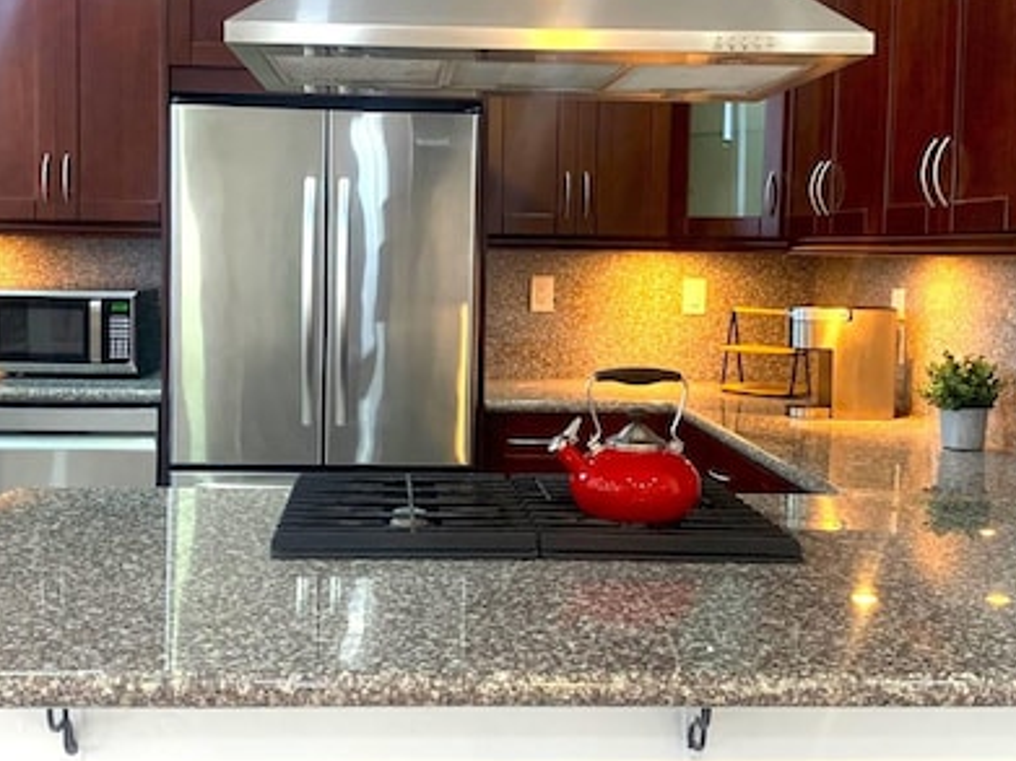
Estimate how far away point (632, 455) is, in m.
1.72
